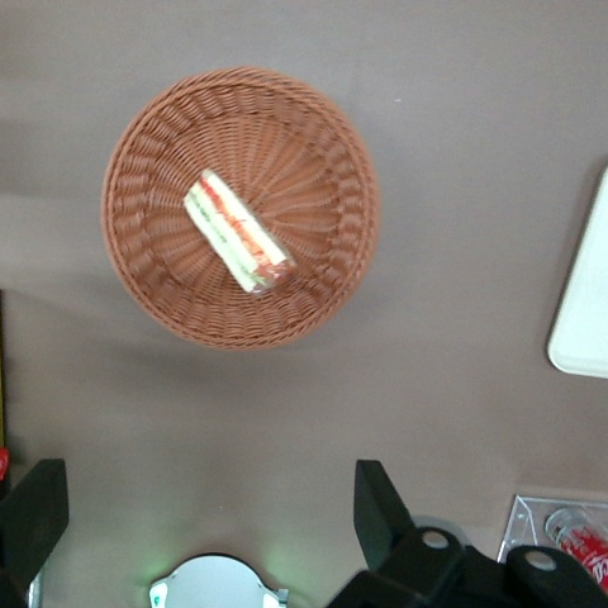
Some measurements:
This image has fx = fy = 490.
### Am I to the right of the basket located at (252,126), meaning I should slide left? Yes or no?
No

### As seen by the hand camera, should the hand move up or down to line up on the basket located at (252,126)?
Up

### What distance along the pointing axis separates the jaws from the basket located at (252,126)?
40.3 cm

